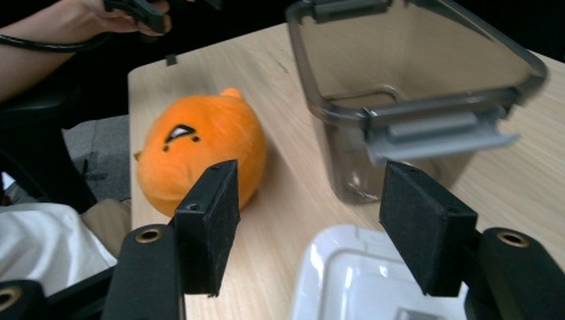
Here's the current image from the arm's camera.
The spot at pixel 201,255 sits 7 cm from the camera.
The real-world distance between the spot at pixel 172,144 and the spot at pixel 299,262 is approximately 15 cm.
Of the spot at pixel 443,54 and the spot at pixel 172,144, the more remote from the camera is the spot at pixel 443,54.
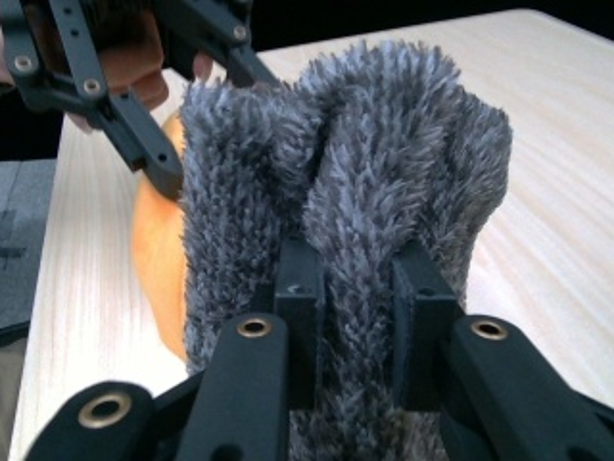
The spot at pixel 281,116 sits 8 cm from the camera.
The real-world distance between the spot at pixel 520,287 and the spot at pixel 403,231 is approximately 18 cm.
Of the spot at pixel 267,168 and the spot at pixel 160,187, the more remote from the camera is the spot at pixel 160,187.
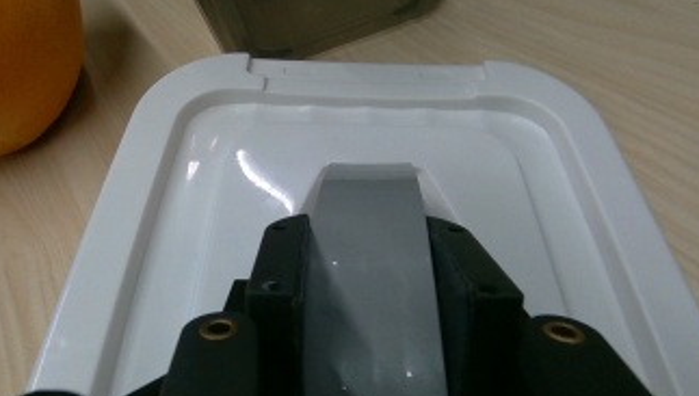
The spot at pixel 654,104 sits 20 cm from the camera.
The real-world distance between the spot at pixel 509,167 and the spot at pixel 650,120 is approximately 8 cm.
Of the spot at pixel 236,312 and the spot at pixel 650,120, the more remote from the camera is the spot at pixel 650,120.
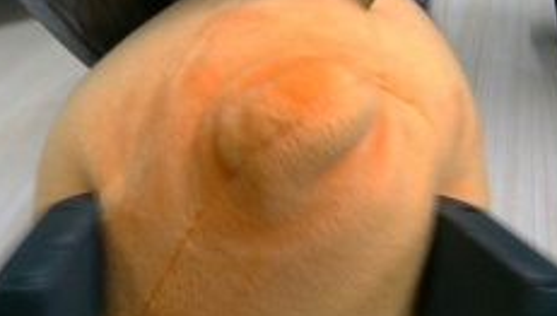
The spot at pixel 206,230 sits 7 cm from the camera.
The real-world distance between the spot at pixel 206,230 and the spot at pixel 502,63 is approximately 30 cm.
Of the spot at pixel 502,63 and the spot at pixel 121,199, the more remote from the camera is the spot at pixel 502,63.
